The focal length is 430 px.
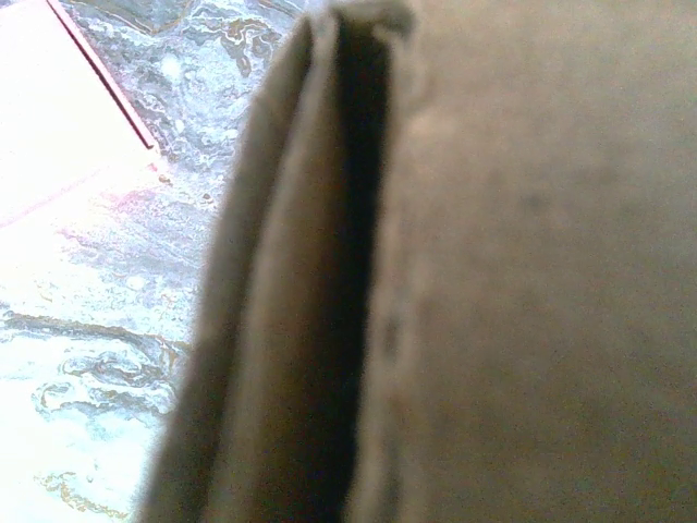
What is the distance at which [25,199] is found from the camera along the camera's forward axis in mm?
286

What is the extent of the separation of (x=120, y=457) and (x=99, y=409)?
0.039 m

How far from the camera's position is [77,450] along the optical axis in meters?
0.312

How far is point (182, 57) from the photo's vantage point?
1.112ft

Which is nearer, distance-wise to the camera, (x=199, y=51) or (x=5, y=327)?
(x=5, y=327)

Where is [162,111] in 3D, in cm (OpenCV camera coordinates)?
(-15.0, -11.8, 33.4)

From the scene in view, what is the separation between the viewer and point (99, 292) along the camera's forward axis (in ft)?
1.047

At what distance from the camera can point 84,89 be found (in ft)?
0.971

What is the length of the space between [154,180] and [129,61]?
95 mm

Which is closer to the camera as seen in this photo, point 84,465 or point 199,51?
point 84,465

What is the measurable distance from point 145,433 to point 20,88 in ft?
0.851

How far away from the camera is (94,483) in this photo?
0.313 metres

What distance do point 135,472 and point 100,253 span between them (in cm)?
16.7

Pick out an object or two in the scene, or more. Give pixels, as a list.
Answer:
- doubled cardboard wall [327,283]

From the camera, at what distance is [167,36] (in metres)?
0.337

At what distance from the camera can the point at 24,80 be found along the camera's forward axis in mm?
289

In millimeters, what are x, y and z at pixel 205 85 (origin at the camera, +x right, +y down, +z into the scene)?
(-120, -142, 342)
